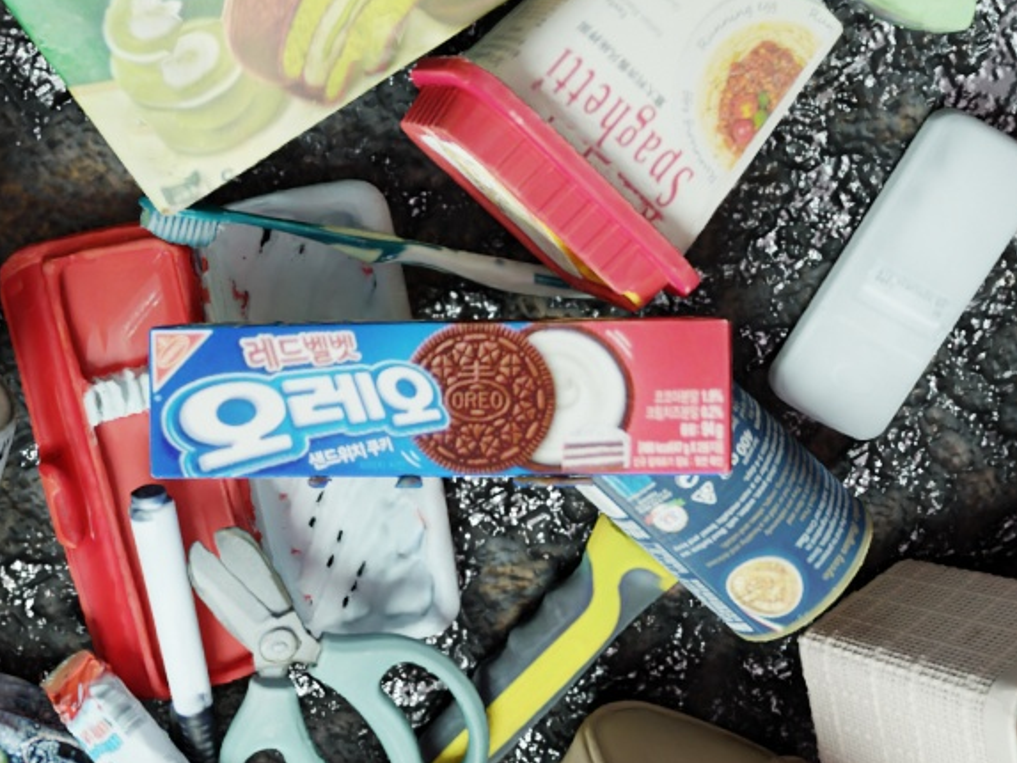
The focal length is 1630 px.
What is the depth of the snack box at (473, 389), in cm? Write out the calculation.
Edge pixels: (150, 400), (730, 397)
Actual span parallel to the image plane ≈ 20.8 cm
Span in pixels = sqrt((730 - 150)^2 + (400 - 397)^2) = 580 px
Depth = focal length * actual span / span in pixels = 1630 * 20.8 / 580 = 58.5 cm
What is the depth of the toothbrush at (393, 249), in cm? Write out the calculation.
Edge pixels: (140, 217), (564, 280)
Actual span parallel to the image plane ≈ 16.5 cm
Span in pixels = sqrt((564 - 140)^2 + (280 - 217)^2) = 429 px
Depth = focal length * actual span / span in pixels = 1630 * 16.5 / 429 = 62.7 cm
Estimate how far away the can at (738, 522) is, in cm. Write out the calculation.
Edge pixels: (606, 476), (772, 640)
Actual span parallel to the image plane ≈ 9.4 cm
Span in pixels = sqrt((772 - 606)^2 + (640 - 476)^2) = 233 px
Depth = focal length * actual span / span in pixels = 1630 * 9.4 / 233 = 65.8 cm
